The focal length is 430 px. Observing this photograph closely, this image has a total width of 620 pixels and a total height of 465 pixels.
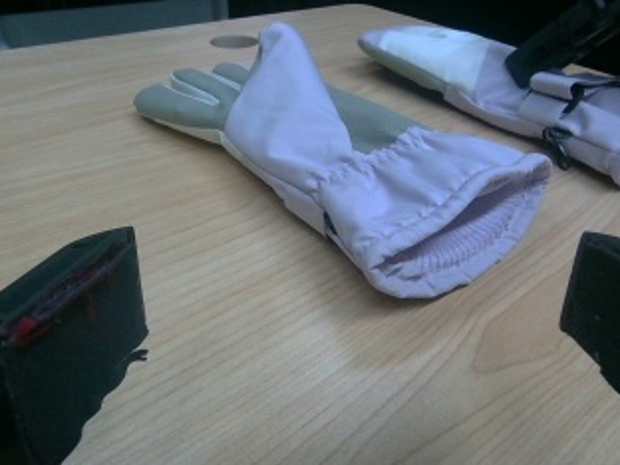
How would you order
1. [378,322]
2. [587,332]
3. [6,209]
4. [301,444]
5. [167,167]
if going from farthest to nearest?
[167,167] > [6,209] > [378,322] > [301,444] > [587,332]

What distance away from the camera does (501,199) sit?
18.7 centimetres

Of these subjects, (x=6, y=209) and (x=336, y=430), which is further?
(x=6, y=209)

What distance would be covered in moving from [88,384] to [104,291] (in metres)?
0.01

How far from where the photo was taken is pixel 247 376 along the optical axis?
0.471 feet

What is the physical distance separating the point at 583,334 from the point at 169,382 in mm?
118

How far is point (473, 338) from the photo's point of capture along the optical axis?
15.9cm

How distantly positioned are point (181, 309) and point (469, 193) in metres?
0.12

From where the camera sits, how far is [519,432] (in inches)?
5.17

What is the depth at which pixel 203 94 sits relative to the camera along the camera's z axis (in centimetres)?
26.9

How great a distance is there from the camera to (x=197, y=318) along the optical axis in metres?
0.16

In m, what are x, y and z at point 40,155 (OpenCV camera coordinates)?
(-0.158, -0.045, 0.251)

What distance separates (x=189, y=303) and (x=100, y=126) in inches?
7.00

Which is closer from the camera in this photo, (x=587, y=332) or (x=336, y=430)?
(x=587, y=332)

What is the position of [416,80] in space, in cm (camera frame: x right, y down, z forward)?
(8.5, -12.2, 34.4)

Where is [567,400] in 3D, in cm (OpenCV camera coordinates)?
(8.4, 5.5, 14.0)

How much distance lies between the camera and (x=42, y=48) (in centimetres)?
41.0

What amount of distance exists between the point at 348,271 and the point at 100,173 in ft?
0.49

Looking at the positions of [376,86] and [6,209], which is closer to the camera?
[6,209]

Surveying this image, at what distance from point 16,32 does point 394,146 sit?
34.83 inches

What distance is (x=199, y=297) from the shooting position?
0.17 metres

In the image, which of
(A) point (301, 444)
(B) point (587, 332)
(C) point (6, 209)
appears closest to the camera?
(B) point (587, 332)

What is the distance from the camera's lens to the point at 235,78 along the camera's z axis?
302 millimetres
